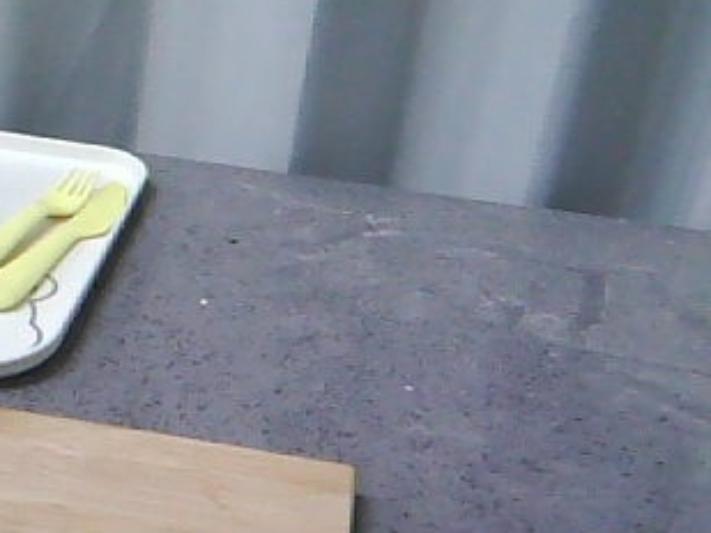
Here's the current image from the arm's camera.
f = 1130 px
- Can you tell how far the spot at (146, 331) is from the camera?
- 53.1 cm or so.
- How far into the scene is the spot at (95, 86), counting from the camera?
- That's 77.0 cm.
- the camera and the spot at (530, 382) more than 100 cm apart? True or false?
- false
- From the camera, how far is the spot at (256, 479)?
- The depth is 41.3 cm.
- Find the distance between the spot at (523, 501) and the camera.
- About 45.5 cm.
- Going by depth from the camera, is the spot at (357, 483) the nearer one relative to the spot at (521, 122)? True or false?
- true
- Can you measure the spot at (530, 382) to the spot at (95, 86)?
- Around 38.8 cm, point to point.
